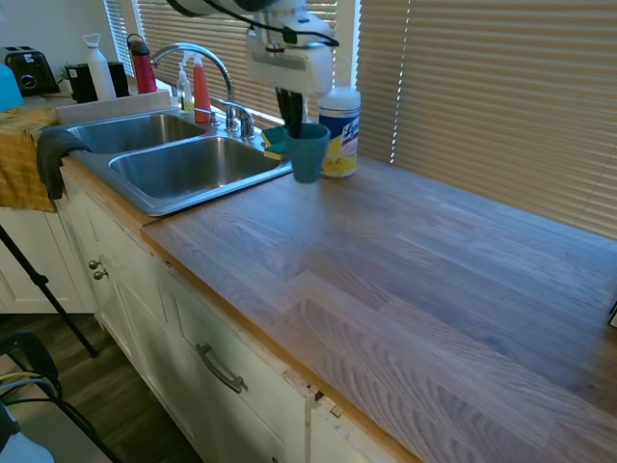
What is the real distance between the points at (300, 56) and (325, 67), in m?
0.04
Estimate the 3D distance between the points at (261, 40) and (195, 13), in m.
0.10
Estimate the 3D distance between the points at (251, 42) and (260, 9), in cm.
16.5
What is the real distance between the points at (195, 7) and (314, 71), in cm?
19.1
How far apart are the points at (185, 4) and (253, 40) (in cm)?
14.4
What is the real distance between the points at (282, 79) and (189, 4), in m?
0.18
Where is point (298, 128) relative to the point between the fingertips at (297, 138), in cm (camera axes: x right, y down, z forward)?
0.2, -1.2, -2.3
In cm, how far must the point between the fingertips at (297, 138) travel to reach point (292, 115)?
5.2
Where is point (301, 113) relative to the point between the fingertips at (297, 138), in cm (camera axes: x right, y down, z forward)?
0.8, -3.6, -4.0
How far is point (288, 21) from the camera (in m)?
0.56
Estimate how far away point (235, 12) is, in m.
0.52
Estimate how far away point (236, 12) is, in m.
0.52
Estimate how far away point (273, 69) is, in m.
0.66
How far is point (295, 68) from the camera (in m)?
0.61
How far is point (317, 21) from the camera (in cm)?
57.6
